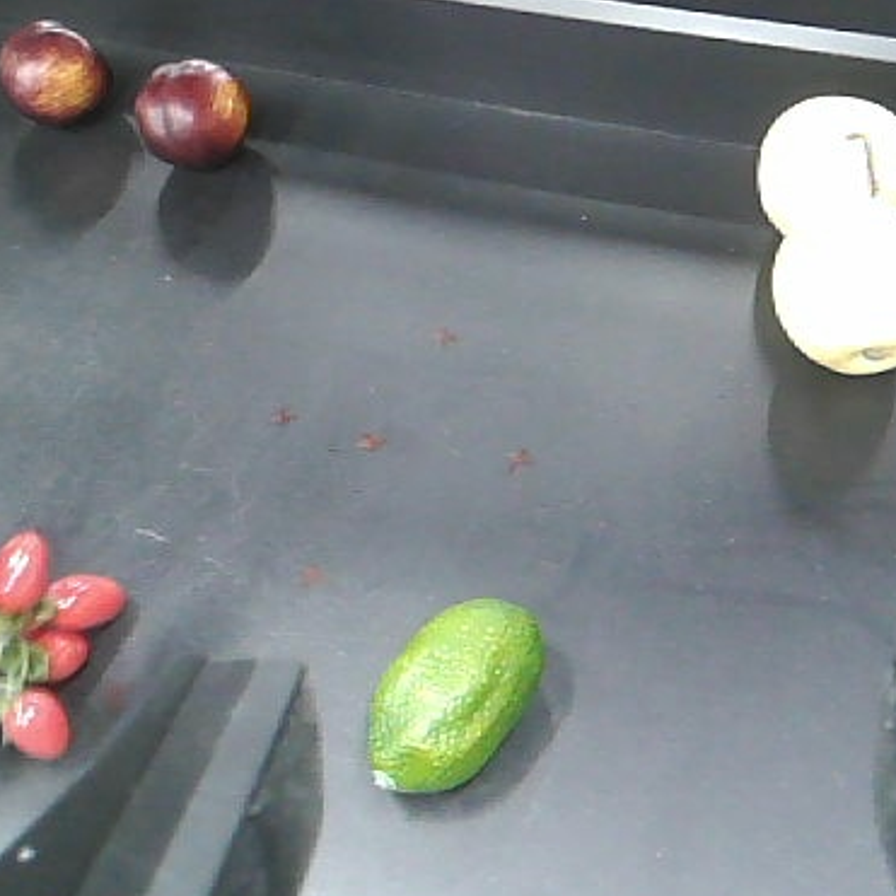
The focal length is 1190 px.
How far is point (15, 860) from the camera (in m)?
0.085
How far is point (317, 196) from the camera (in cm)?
71.2
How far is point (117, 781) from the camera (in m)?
0.093
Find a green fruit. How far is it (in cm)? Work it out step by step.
Pixel: (462, 684)
Edge pixels: (384, 788), (516, 607)
Span in the image = sqrt((516 - 384)**2 + (788 - 607)**2) = 224 px
Physical span ~ 8.2 cm
Depth = focal length * physical span / span in the image = 1190 * 8.2 / 224 = 43.6 cm
